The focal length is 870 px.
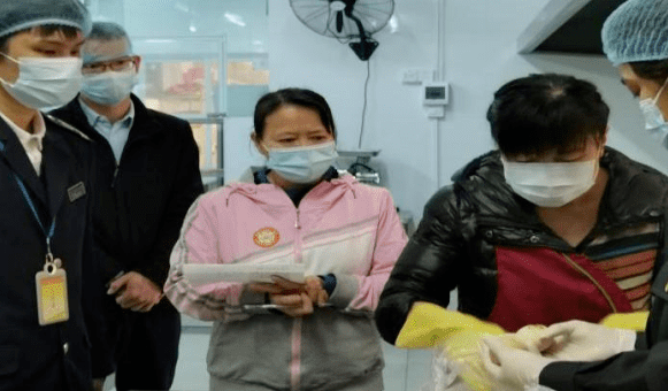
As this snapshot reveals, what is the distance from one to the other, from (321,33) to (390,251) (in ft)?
11.2

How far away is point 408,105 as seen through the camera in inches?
212

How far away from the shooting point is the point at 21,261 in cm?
155

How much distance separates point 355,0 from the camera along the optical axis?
5061 mm

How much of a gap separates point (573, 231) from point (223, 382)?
796 mm

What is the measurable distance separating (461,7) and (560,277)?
3901 millimetres

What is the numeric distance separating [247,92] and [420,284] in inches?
219

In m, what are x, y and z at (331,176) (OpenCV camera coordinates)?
(-0.01, -0.05, 2.13)

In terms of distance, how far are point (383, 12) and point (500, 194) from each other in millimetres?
3635

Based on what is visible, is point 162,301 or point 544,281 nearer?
point 544,281

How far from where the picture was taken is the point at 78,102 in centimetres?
268

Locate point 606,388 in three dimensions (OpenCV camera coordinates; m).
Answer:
(0.35, 0.25, 1.15)

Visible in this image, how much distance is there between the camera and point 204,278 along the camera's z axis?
5.63ft

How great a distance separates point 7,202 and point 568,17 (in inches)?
85.8

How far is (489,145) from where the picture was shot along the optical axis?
5.36 meters

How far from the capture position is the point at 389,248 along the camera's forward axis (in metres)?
2.04

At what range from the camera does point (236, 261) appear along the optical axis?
196cm

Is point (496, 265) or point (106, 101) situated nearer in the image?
point (496, 265)

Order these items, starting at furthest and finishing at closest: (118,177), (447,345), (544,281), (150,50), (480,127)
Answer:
(150,50), (480,127), (118,177), (544,281), (447,345)

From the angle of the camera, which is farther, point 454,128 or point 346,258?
point 454,128

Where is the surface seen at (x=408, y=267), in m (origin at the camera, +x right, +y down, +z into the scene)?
(0.15, 0.15, 1.78)

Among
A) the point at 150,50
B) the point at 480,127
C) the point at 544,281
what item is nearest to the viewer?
the point at 544,281

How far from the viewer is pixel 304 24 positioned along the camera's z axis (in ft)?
17.4
